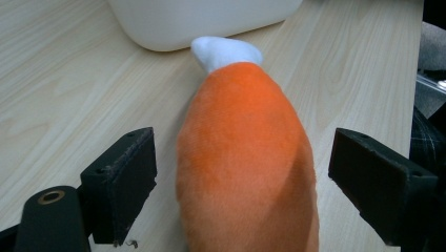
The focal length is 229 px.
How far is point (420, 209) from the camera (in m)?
0.062
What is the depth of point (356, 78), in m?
0.205
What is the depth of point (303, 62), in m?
0.206
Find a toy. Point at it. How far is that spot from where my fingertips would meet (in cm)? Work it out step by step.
Where the fingertips would meet: at (242, 141), depth ~ 11.4 cm
Toy: at (247, 168), depth ~ 10.1 cm
Ahead = object depth - fingertip depth = 10.1 - 11.4 = -1.3 cm
Right of the fingertips ~ 0.1 cm
Down from the fingertips ~ 1.1 cm
Straight-line distance = sqrt(ahead**2 + right**2 + down**2) = sqrt((-1.3)**2 + 0.1**2 + 1.1**2) = 1.7 cm
